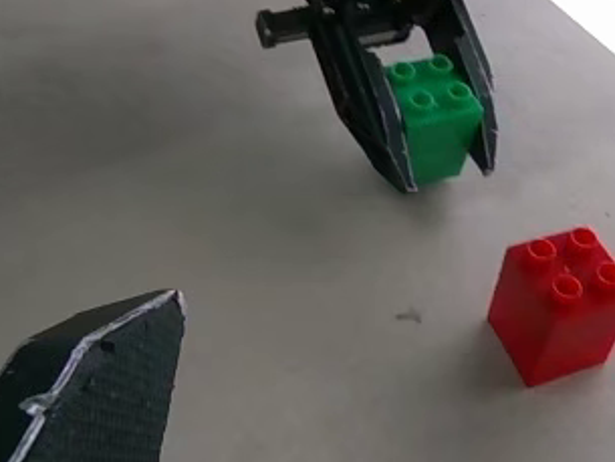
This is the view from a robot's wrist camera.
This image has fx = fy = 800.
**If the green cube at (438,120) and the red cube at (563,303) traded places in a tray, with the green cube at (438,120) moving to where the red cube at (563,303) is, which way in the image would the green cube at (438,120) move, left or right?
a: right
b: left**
a

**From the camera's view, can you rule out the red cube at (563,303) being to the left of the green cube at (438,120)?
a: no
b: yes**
b

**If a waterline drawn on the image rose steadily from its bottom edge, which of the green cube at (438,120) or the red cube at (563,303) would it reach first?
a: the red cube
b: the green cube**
a

